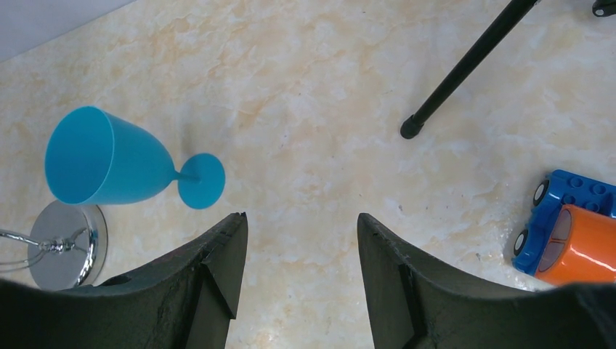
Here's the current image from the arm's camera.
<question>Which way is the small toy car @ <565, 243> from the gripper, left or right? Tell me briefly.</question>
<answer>My answer: right.</answer>
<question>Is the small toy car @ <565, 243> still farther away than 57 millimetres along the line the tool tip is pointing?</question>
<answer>no</answer>
